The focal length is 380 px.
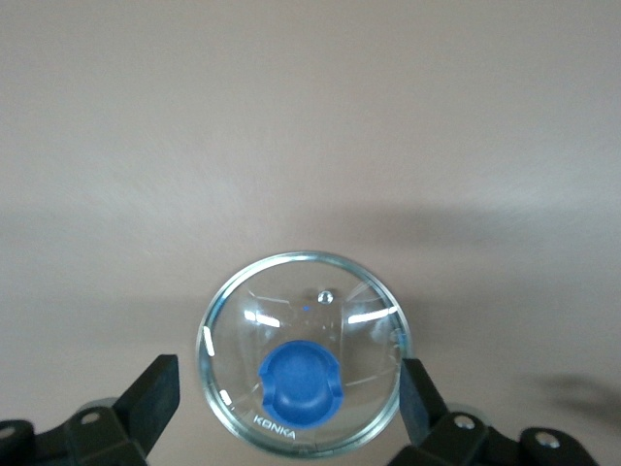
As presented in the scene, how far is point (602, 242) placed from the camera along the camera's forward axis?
30.1 cm

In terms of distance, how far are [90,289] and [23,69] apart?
18.1 cm

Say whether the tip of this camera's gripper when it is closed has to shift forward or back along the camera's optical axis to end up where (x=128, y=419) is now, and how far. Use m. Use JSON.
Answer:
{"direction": "back", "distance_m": 0.051}

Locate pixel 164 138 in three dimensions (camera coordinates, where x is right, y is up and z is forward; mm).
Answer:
(-118, 78, 297)

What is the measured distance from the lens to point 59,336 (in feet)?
1.010

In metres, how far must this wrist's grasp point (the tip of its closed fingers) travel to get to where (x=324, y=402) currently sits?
0.100

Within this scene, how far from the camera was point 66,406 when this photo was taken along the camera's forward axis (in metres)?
0.312

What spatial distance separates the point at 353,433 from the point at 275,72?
300mm

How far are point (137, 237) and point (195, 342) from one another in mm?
97

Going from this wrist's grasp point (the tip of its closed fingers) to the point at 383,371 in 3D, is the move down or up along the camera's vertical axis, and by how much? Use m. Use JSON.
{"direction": "down", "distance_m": 0.048}

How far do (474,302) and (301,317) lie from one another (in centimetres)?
14.2

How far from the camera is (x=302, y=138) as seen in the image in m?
0.297

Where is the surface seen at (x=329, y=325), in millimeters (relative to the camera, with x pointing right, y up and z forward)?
(13, -72, 306)

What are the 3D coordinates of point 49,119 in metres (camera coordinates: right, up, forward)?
(-0.211, 0.093, 0.297)

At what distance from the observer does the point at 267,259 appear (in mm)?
301

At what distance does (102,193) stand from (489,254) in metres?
0.315

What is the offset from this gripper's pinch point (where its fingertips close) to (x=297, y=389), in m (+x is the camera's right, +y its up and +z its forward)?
(0.000, -0.040, 0.087)

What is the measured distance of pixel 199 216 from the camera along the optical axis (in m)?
0.301

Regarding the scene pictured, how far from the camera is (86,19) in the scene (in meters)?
0.292

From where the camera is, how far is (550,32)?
291mm

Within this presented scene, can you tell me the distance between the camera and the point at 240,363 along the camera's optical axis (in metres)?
0.308

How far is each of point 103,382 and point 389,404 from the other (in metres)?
0.238
